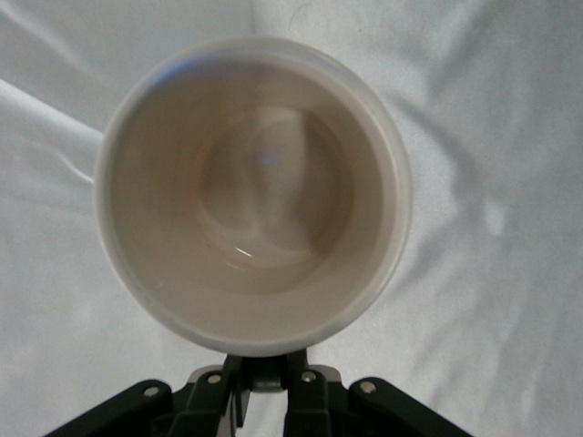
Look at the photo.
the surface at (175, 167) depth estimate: 6.2 inches
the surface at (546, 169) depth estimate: 8.8 inches
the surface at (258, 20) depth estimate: 7.9 inches
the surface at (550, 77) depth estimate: 8.7 inches
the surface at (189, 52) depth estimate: 4.5 inches
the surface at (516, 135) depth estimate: 8.7 inches
